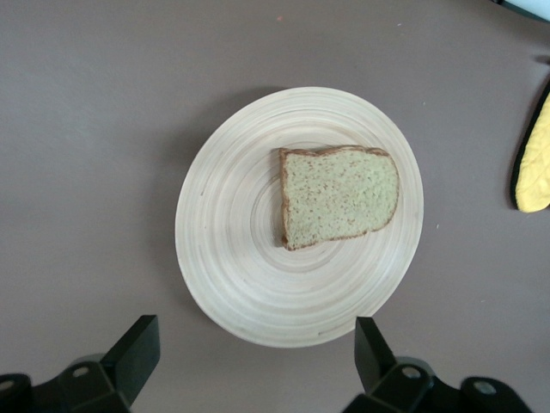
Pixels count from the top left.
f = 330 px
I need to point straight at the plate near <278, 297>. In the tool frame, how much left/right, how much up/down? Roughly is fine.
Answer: The sideways and vertical offset from the gripper's axis to the plate near <278, 297> is 10 mm to the right and 68 mm down.
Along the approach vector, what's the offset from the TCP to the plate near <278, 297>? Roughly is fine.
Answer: About 247 mm.
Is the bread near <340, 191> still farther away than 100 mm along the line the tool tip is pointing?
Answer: Yes.
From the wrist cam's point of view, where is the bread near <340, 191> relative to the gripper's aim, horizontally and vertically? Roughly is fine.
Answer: Correction is 84 mm to the right and 64 mm up.
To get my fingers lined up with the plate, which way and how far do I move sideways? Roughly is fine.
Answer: That's 10 mm to the right.
